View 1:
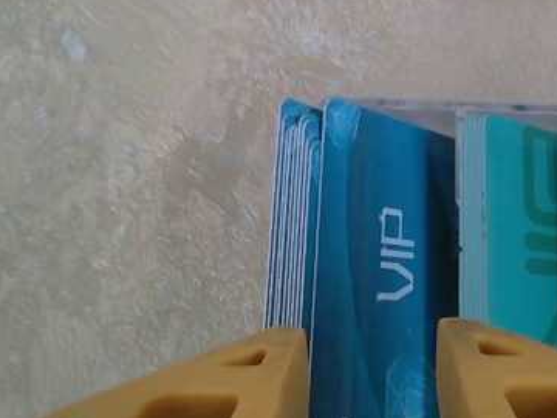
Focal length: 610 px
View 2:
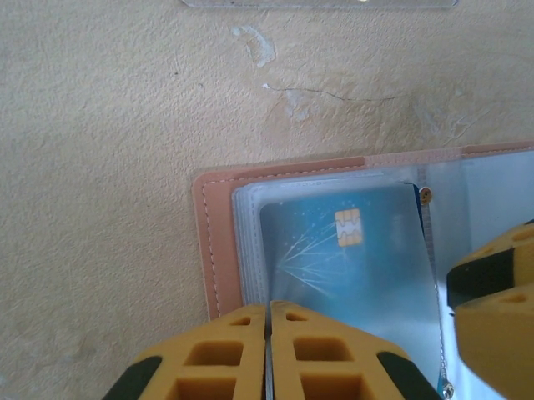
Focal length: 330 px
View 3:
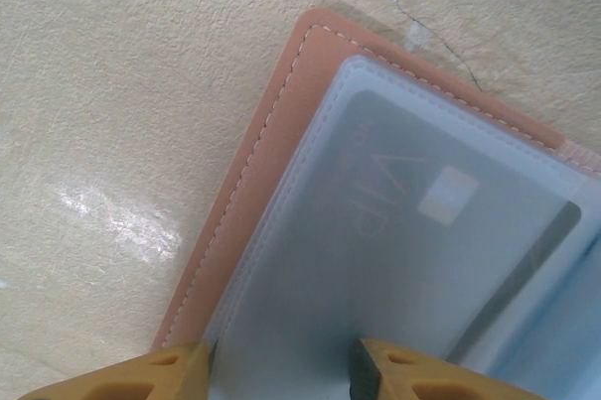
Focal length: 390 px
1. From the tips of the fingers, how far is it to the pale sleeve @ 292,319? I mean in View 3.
Roughly 1.0 centimeters.
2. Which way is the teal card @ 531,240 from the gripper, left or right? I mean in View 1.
Right, I think.
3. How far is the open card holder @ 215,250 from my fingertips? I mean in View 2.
About 2.4 centimeters.
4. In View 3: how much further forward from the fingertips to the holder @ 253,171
Close to 1.5 centimeters.
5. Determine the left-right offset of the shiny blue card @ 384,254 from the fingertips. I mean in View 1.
0.4 centimeters right or so.
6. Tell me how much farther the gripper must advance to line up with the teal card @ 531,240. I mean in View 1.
Roughly 4.6 centimeters ahead of the tips.
